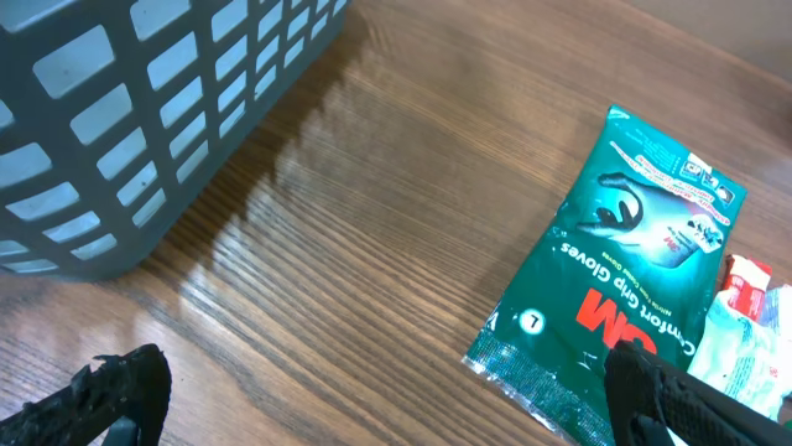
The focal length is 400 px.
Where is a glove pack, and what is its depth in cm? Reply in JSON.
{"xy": [631, 268], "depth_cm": 28.1}
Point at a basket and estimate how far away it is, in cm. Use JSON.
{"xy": [147, 100], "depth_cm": 15.4}
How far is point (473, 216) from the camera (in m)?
0.30
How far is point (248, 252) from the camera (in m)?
0.25
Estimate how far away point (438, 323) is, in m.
0.25
